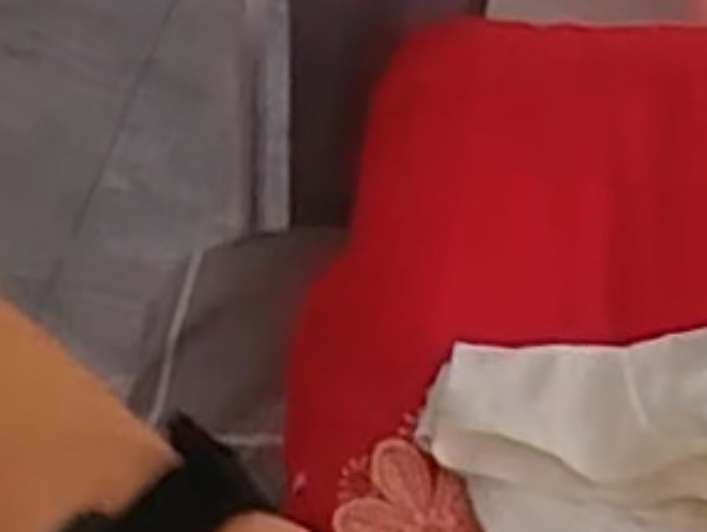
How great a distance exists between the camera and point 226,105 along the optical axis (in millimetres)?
1884

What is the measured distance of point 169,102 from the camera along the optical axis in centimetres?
193.0

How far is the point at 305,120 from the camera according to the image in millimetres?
950

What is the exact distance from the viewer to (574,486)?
531mm

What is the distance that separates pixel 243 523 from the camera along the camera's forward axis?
32.9 centimetres

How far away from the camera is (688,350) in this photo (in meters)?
0.575

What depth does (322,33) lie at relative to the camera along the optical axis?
90.6 cm

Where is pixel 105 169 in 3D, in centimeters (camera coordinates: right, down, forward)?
(-31.6, -12.4, 194.6)

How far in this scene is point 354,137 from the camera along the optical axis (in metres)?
0.939

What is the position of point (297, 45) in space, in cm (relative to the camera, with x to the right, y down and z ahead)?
(-3.3, -13.6, 91.7)

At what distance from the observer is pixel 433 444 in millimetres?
536

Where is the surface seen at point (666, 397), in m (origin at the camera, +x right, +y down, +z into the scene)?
(0.120, 0.051, 0.557)
